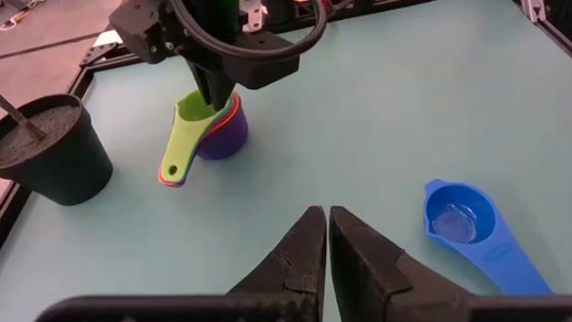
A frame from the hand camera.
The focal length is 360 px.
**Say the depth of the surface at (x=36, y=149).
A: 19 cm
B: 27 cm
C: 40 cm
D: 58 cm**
C: 40 cm

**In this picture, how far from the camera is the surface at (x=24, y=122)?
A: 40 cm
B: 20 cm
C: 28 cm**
A: 40 cm

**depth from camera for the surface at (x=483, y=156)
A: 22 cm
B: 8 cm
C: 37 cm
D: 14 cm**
C: 37 cm

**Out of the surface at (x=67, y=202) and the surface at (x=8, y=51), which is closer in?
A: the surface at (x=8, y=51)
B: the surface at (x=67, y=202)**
B: the surface at (x=67, y=202)

